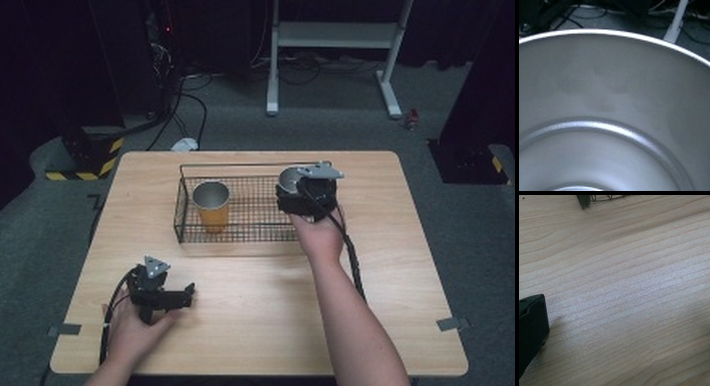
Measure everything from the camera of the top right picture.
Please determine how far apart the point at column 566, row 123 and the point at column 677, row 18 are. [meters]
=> ~1.670 meters.
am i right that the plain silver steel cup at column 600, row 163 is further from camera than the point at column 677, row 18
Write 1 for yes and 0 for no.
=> 0
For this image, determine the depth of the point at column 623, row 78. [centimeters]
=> ~10.7 centimeters.
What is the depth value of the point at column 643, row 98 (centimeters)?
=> ~10.8 centimeters.
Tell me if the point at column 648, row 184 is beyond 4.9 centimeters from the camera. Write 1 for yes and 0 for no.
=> 1
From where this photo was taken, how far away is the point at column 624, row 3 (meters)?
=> ~1.700 meters.
